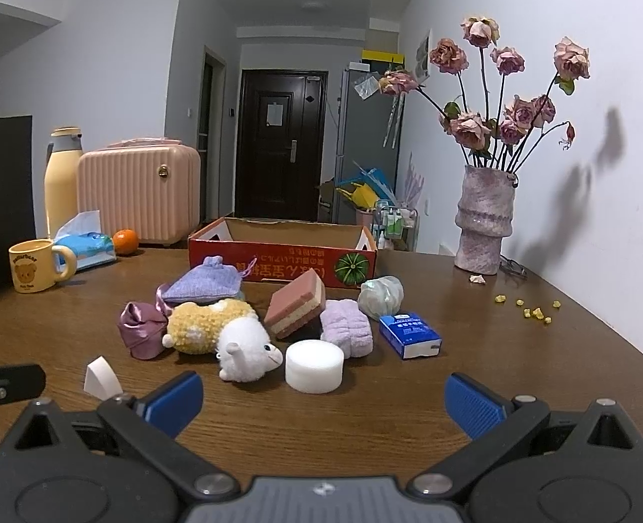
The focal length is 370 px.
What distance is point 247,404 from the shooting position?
0.323 metres

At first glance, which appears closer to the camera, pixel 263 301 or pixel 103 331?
pixel 103 331

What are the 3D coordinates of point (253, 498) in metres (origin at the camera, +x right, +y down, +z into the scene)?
(-0.011, 0.037, 0.050)

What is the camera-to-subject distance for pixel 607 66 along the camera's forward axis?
524mm

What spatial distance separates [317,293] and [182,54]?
321.6cm

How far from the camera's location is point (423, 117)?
2304mm

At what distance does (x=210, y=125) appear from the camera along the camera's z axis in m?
4.120

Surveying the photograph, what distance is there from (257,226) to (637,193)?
0.794m

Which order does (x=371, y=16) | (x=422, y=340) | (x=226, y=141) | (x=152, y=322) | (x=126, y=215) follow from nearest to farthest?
(x=152, y=322) < (x=422, y=340) < (x=126, y=215) < (x=371, y=16) < (x=226, y=141)

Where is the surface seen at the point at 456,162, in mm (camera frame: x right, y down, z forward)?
(630, -471, 1628)

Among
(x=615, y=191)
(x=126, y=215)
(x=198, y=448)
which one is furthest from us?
(x=126, y=215)

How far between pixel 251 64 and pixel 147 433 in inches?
208.28

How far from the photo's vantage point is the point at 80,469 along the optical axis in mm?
49

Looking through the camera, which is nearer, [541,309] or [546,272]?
[541,309]

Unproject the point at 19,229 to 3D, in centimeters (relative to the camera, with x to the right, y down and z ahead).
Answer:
(-59.6, -7.5, 55.5)

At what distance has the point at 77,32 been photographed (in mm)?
2422

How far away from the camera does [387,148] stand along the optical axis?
10.454ft

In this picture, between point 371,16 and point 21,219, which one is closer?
point 21,219

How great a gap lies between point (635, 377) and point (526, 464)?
1.737ft

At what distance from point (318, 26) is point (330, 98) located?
1.019 meters

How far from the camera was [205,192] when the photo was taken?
4.197 metres

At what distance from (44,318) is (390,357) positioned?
48.9 centimetres

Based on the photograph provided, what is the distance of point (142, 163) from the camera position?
2.465 feet
